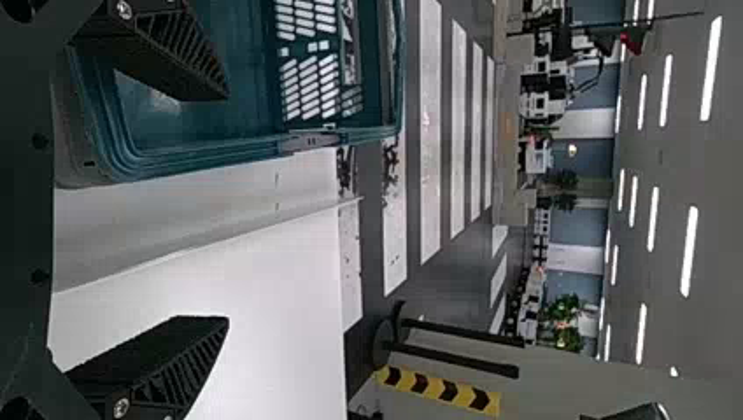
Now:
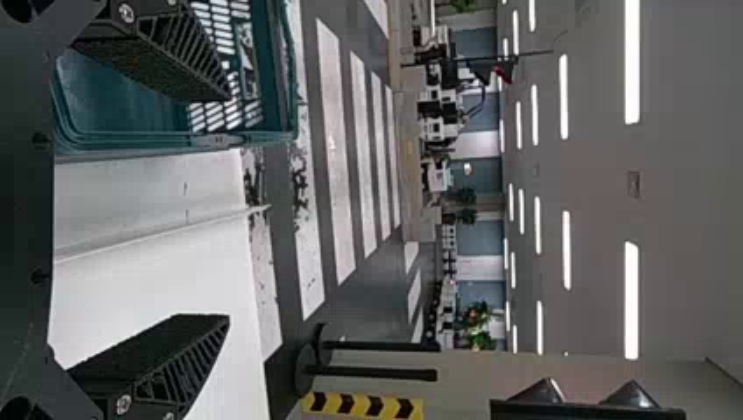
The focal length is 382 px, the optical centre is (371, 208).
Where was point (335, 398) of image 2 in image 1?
[410, 376]
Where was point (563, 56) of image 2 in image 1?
[717, 19]
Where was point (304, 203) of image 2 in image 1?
[393, 180]
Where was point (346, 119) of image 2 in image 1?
[442, 93]
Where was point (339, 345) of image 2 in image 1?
[417, 324]
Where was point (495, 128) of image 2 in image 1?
[610, 105]
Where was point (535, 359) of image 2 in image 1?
[633, 373]
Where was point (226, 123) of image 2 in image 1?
[322, 111]
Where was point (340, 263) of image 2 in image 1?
[426, 242]
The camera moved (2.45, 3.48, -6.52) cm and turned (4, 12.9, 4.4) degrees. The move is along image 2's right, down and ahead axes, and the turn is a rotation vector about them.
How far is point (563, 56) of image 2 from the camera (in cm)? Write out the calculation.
Same point in image 1: (717, 19)
Lens distortion: small
Corrected for the turn = (717, 19) rotated by (-4, -12.9, -4.4) degrees = (567, 57)
Parallax in x = 567 - 563 = 4 px, too small to triangulate
Depth ≈ 577.1 cm
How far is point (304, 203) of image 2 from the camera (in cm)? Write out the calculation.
Same point in image 1: (393, 180)
Lens distortion: small
Corrected for the turn = (393, 180) rotated by (-4, -12.9, -4.4) degrees = (305, 208)
Parallax in y = 208 - 203 = 5 px, too small to triangulate
Depth ≈ 269.2 cm
